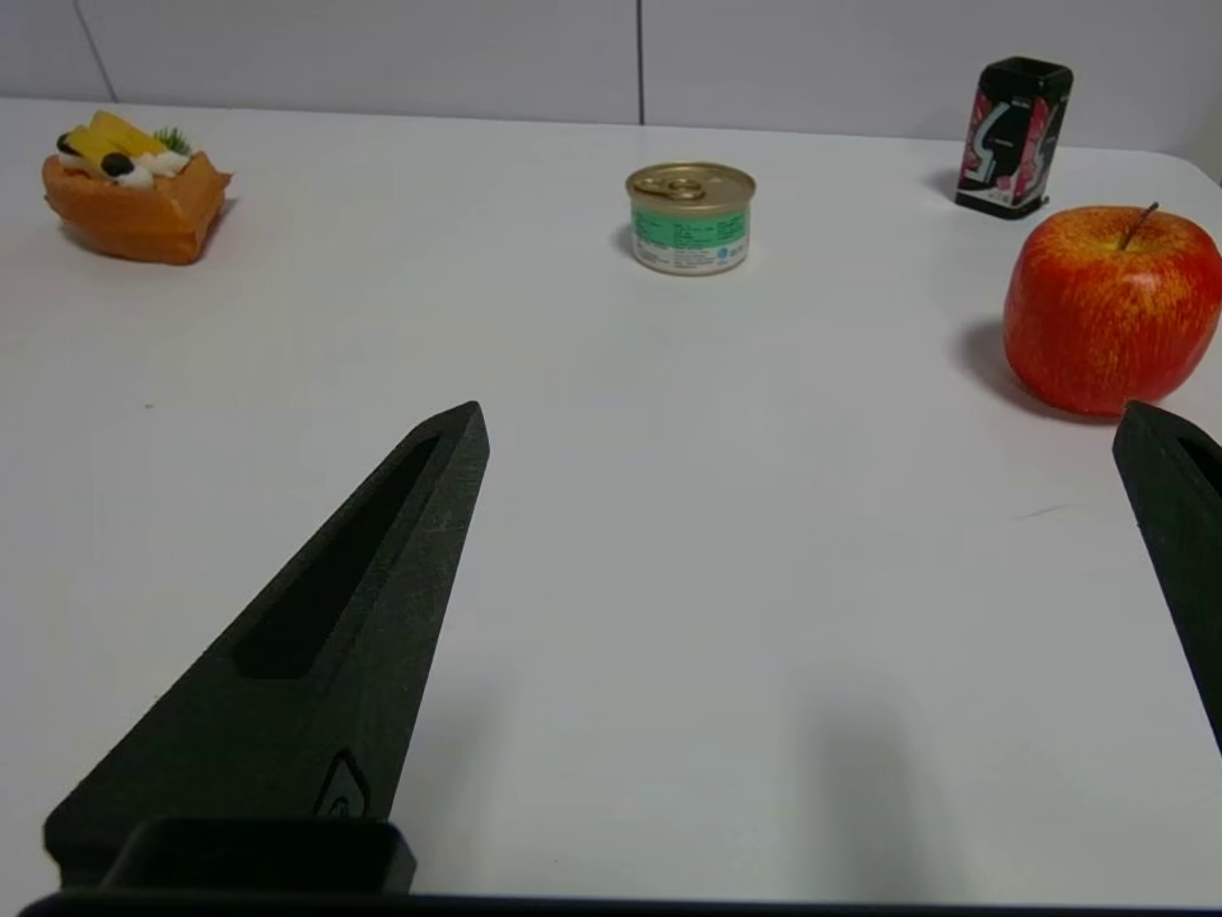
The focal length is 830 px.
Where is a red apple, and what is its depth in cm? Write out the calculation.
Pixel: (1114, 310)
Edge pixels: (1076, 414), (1145, 207)
Apparent size = √((1145 − 1076)² + (414 − 207)²) = 218 px
Real size ≈ 8.0 cm
Distance from the camera = focal length × real size ÷ apparent size = 830 × 8.0 ÷ 218 = 30.5 cm
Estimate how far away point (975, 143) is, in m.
0.471
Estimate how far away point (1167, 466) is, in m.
0.102
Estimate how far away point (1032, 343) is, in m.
0.316
